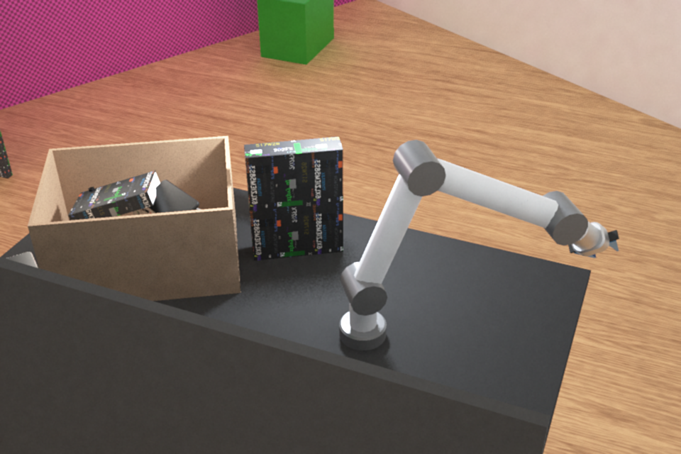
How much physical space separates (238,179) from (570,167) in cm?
155.9

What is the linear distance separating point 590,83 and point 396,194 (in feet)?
11.09

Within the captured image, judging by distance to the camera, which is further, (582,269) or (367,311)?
(582,269)

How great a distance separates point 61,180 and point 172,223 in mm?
399

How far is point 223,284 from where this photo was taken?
70.26 inches

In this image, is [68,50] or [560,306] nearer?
[560,306]

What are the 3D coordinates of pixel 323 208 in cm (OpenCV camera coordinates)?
(-3.8, -4.0, 184.1)

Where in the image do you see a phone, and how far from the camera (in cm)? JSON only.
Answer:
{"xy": [172, 199], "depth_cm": 176.7}

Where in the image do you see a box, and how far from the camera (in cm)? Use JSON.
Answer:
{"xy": [295, 197], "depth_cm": 181.2}

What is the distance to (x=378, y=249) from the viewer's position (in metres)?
1.55

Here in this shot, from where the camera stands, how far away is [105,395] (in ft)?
4.45

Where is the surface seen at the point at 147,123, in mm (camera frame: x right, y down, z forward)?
(-995, -532, 4286)

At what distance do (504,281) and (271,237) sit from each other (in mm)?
524

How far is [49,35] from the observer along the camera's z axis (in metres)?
4.41

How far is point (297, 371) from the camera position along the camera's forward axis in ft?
3.72

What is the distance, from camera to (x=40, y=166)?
395.3cm

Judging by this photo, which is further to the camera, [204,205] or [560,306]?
[204,205]

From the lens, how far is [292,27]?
474.3cm

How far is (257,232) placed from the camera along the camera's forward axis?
6.068 feet
